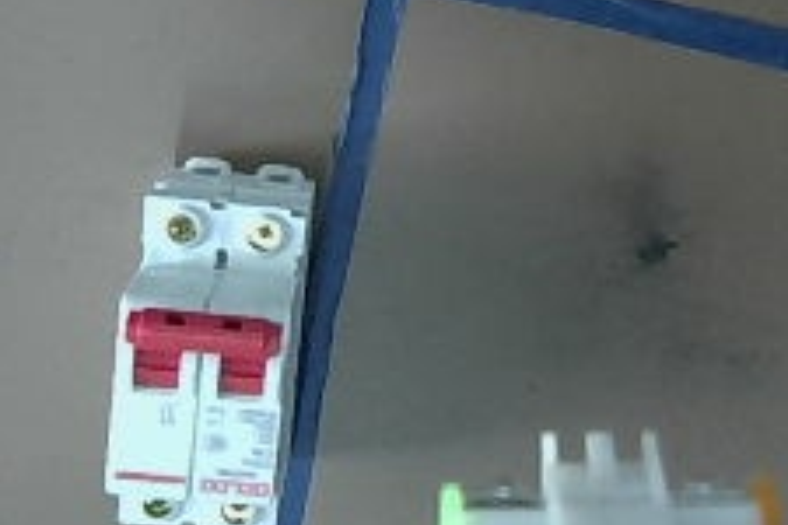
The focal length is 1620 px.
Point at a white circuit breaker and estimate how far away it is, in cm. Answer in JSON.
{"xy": [211, 302], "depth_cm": 33.8}
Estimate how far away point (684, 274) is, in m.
0.41
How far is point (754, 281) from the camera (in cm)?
40.9
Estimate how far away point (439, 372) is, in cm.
40.9
